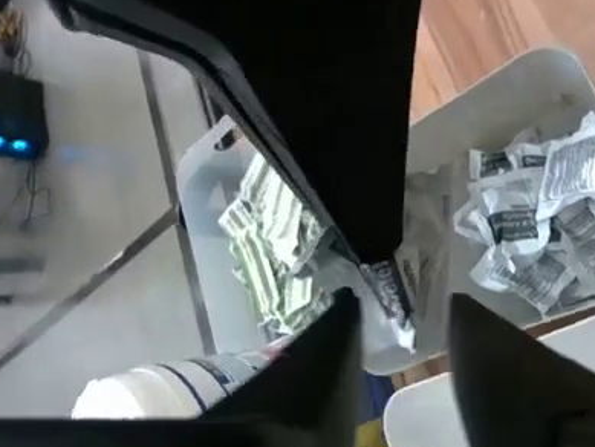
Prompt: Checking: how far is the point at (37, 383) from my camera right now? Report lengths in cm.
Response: Around 321.6 centimetres

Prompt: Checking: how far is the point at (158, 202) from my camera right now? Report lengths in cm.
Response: Around 238.1 centimetres

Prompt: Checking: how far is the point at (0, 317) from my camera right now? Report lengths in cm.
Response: Around 373.2 centimetres

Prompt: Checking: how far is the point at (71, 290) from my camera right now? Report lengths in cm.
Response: Around 297.9 centimetres

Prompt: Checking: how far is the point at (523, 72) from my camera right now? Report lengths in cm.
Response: Around 26.3 centimetres

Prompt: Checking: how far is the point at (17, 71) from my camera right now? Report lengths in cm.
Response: Around 375.9 centimetres

